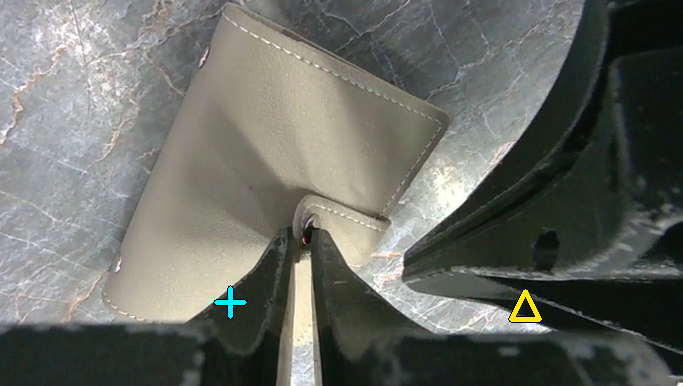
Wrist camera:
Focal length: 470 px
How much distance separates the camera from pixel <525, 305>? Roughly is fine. Depth: 145mm.
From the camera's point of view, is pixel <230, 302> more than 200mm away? No
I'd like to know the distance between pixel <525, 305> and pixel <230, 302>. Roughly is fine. Close to 96mm.
